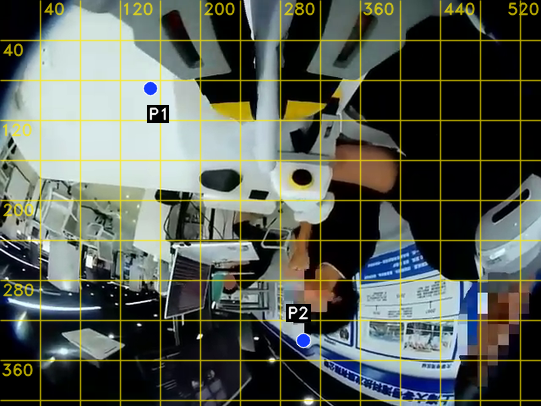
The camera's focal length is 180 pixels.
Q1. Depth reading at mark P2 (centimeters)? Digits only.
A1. 234.7

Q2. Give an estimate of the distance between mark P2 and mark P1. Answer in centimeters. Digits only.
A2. 346.7

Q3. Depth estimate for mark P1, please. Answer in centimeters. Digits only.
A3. 18.7

